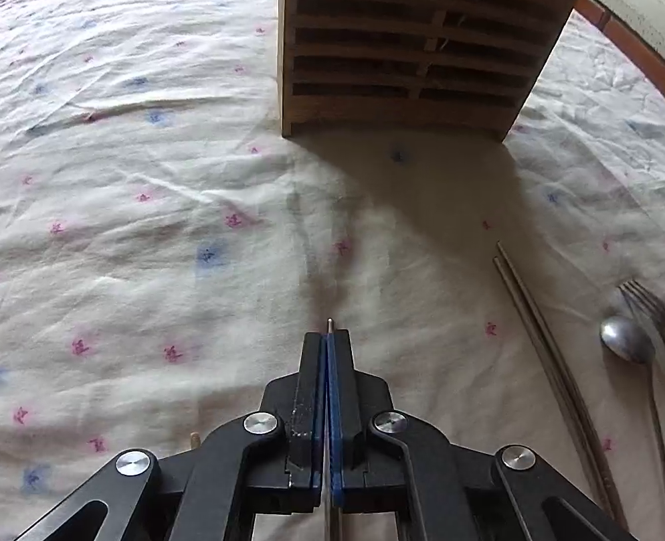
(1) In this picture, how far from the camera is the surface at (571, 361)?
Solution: 16.7 centimeters
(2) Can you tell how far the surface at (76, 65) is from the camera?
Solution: 22.6 centimeters
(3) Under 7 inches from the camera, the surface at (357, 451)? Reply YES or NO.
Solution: YES
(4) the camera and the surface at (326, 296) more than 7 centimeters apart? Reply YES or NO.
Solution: YES
